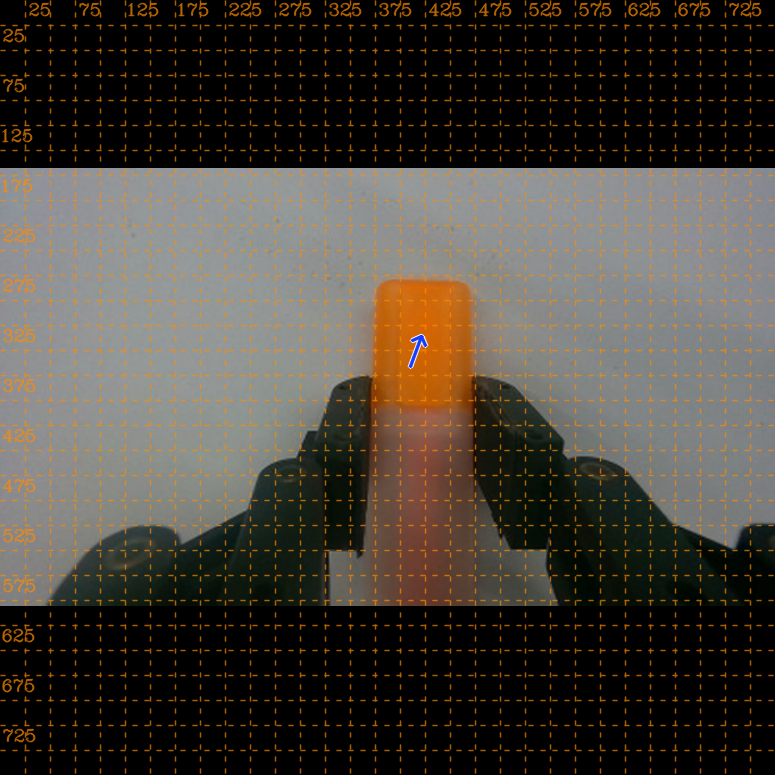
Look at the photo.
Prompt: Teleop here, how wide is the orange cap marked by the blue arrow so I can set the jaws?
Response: Approx. 23 mm.

